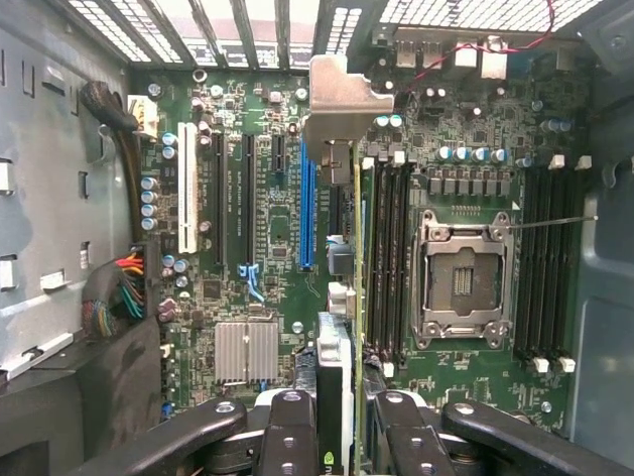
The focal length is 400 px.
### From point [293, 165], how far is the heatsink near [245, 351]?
Around 136 mm.

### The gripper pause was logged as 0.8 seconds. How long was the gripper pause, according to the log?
The gripper pause was 0.8 seconds.

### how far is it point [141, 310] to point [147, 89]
Around 149 mm.

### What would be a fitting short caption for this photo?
Gripper holding a card over a motherboard

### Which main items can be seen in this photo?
Motherboard, expansion card, memory slots, processor socket, cables, gripper

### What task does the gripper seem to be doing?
Installing or removing an expansion card

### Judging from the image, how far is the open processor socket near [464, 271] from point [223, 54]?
Around 222 mm.

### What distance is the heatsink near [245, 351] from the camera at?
Around 283 mm.

